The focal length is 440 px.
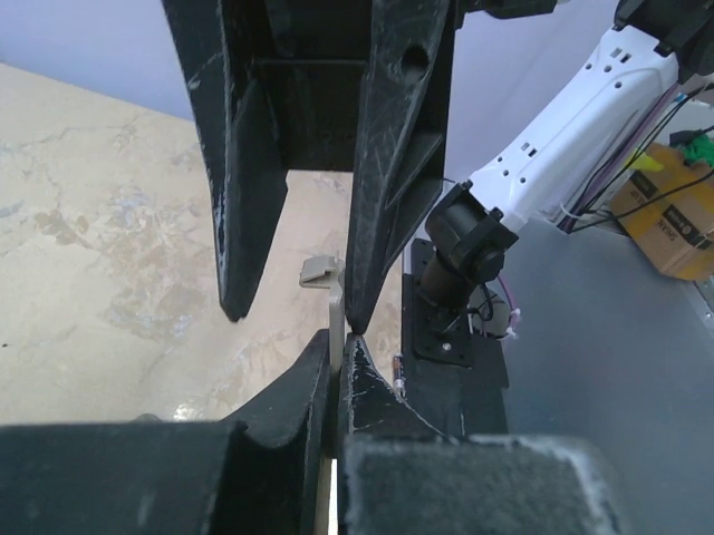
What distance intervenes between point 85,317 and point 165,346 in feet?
0.254

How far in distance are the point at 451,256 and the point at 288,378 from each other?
0.372 metres

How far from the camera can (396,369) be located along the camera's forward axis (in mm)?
454

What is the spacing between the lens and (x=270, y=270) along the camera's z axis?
1.656ft

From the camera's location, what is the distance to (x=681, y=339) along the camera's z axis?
0.641m

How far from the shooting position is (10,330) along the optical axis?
0.367m

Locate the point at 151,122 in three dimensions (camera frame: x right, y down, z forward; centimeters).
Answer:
(-31.6, -22.1, 64.0)

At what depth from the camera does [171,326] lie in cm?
41.5

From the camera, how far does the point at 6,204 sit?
457mm

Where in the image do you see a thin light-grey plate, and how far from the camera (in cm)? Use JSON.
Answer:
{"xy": [335, 301], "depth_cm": 10.8}

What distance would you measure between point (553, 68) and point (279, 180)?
1.996 feet

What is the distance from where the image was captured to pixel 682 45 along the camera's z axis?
34.7 centimetres

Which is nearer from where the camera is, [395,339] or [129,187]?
[395,339]

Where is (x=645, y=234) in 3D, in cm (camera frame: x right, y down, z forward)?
(50.3, -6.5, 77.1)

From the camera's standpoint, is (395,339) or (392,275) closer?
(395,339)

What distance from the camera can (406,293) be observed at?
540 millimetres

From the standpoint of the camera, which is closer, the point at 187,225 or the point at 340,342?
the point at 340,342

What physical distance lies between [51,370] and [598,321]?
0.643 meters
